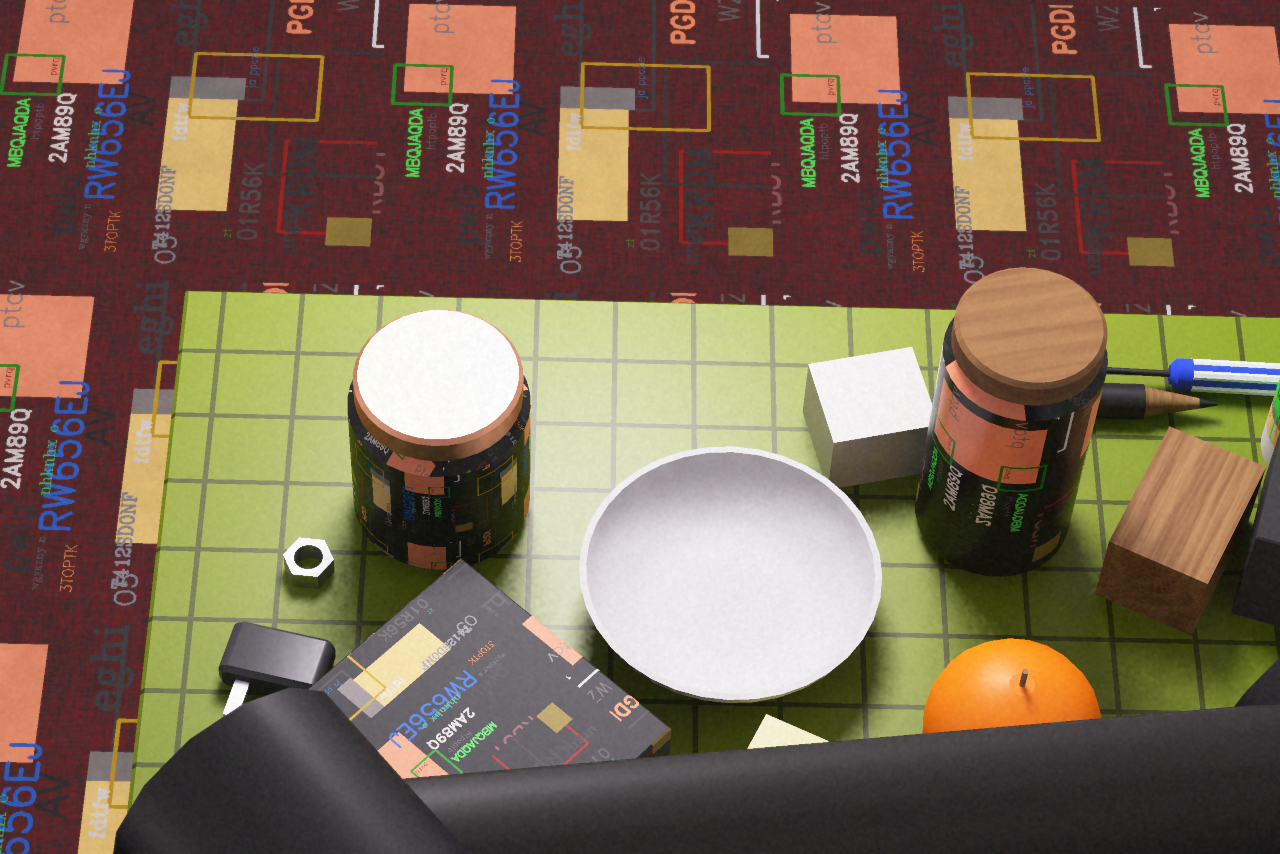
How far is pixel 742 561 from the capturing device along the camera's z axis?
1442mm

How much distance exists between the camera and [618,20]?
2631mm

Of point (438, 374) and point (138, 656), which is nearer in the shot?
point (438, 374)

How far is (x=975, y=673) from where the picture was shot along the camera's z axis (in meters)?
1.342

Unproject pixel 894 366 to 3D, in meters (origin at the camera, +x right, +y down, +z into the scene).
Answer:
(0.114, -0.027, 1.468)

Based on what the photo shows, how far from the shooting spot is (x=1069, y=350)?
1.342 meters

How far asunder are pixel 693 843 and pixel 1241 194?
1.771 m

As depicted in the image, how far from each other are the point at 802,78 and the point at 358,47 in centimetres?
35.3

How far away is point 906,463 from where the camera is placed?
4.819ft

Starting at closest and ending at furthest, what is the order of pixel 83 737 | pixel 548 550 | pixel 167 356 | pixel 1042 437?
pixel 1042 437 → pixel 548 550 → pixel 83 737 → pixel 167 356

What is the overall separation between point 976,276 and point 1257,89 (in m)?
0.307

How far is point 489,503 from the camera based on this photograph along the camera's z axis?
1.404 m

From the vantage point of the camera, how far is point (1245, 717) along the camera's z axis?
38.58 inches

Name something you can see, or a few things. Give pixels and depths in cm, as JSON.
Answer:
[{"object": "jar", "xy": [439, 439], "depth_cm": 136.2}, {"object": "block", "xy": [867, 416], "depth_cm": 145.1}]

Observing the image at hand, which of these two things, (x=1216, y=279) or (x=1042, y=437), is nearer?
(x=1042, y=437)

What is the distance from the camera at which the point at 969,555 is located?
1431mm

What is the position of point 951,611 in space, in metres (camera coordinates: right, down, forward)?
(0.136, 0.081, 1.435)

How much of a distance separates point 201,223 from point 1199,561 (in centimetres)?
124.9
